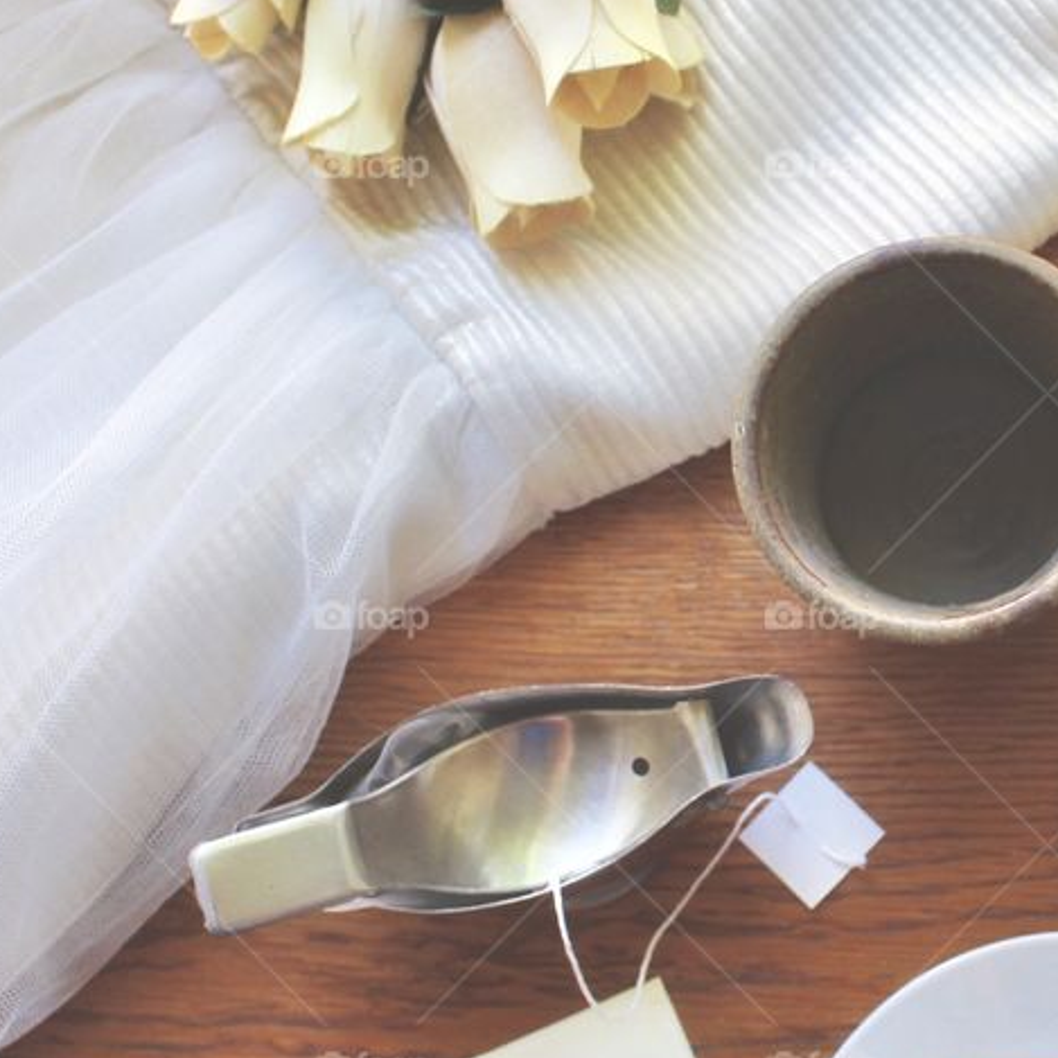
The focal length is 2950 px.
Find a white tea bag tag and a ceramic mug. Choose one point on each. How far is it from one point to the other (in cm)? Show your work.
White tea bag tag: at (810, 835), depth ≈ 66.8 cm
Ceramic mug: at (968, 443), depth ≈ 64.9 cm
Gap in the image plane ≈ 9.5 cm
Depth gap = 66.8 − 64.9 = 1.9 cm
Total distance = √(gap in the image plane² + depth gap²) = √(9.5² + 1.9²) = 9.7 cm
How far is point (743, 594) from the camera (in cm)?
67.8
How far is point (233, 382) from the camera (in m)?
0.647
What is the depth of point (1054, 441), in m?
0.636
